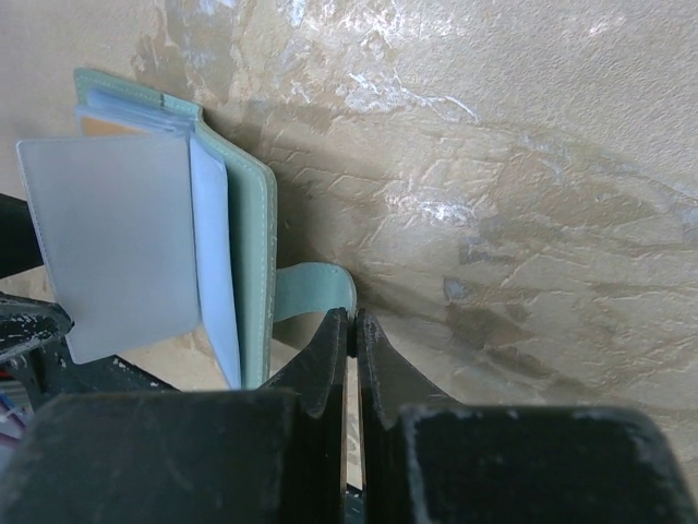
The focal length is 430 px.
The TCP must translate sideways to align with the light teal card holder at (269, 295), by 29 mm to the left.
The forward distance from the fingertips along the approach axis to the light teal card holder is 5 mm.
